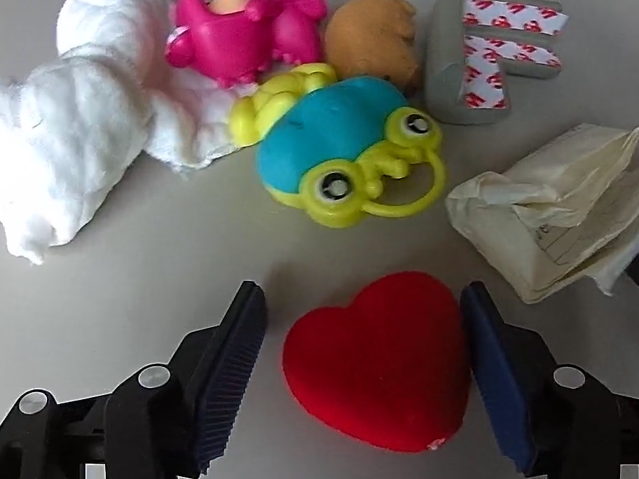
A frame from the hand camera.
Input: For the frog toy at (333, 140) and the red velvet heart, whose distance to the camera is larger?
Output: frog toy
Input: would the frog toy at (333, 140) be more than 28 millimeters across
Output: yep
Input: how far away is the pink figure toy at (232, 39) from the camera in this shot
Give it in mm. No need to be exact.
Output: 145
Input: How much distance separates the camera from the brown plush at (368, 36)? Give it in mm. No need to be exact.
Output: 152
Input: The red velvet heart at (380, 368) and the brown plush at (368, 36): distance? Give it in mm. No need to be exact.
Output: 115
